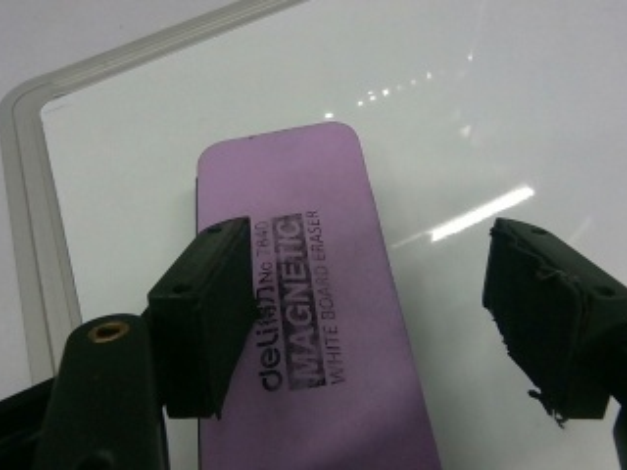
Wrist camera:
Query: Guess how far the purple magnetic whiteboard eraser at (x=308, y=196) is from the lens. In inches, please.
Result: It's roughly 3.5 in from the lens.
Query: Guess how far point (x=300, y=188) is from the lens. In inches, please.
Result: It's roughly 3.6 in from the lens.
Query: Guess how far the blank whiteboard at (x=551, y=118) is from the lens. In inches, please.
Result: It's roughly 6.3 in from the lens.
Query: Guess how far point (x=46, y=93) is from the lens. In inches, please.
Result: It's roughly 7.8 in from the lens.
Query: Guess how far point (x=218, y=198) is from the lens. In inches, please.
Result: It's roughly 3.8 in from the lens.
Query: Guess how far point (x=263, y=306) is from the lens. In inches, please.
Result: It's roughly 3.2 in from the lens.
